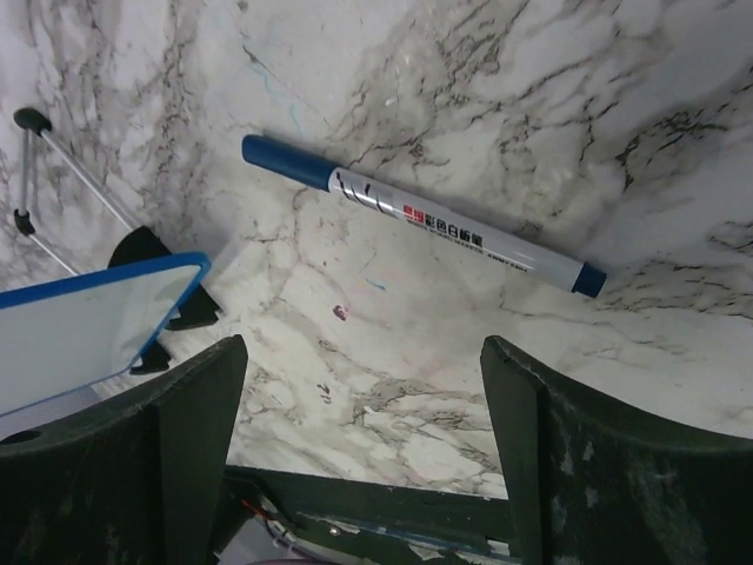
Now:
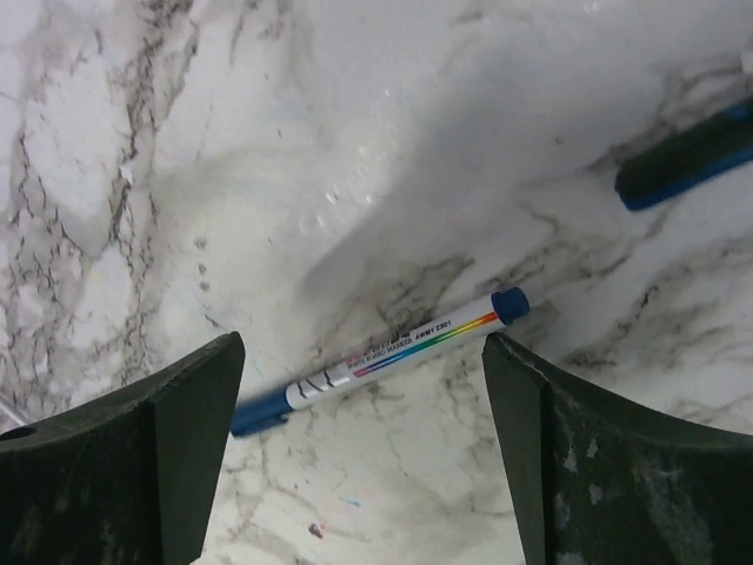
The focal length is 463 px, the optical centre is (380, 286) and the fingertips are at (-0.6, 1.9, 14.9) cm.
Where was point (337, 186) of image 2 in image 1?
out of view
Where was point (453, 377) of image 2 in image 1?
[511, 139]
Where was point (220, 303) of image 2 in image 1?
[259, 29]
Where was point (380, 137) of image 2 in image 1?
out of view
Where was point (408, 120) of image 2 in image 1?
out of view
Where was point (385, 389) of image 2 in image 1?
[430, 150]
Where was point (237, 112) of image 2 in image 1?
out of view
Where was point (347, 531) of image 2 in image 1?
[370, 316]
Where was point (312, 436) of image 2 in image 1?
[345, 206]
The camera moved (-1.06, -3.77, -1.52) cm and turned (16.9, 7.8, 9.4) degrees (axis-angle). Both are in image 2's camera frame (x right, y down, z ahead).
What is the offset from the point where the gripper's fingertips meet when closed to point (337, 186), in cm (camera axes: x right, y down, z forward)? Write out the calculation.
Match in image 1: out of view, so can't triangulate
Estimated depth ≈ 14.5 cm
Right of the camera = (x − centre x) × depth ÷ focal length = (337 − 380) × 14.5 ÷ 463 = -1.3 cm
Down from the camera = (y − centre y) × depth ÷ focal length = (186 − 286) × 14.5 ÷ 463 = -3.1 cm
Offset = (right, down, depth) − fingertips = (-1.3, -3.1, 14.5) − (-0.6, 1.9, 14.9) = (-0.7, -5.0, -0.4) cm
Would closing now pinch that exact spot? no
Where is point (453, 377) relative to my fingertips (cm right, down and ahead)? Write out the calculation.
Match in image 1: (511, 139)
Lens distortion: small
With the camera's turn undone = (511, 139) rotated by (-16.9, -7.8, -9.4) degrees = (427, 269)
Shift in y = 269 − 377 = -108 px
Pixels from centre = 269 − 286 = -17 px
Depth = (focal length × move down − pixels from centre × move ahead) ÷ shift = (463 × (-3.77) − (-17) × (-1.52)) ÷ (-108) = (-1745.51 − 25.84) ÷ (-108) = -1771.35 ÷ (-108) = 16.4 cm
Right of the camera = (x − centre x) × depth ÷ focal length = (453 − 380) × 16.4 ÷ 463 = 2.6 cm
Down from the camera = (y − centre y) × depth ÷ focal length = (377 − 286) × 16.4 ÷ 463 = 3.2 cm
Offset = (right, down, depth) − fingertips = (2.6, 3.2, 16.4) − (-0.6, 1.9, 14.9) = (3.2, 1.3, 1.5) cm
Would closing now pinch that exact spot? no
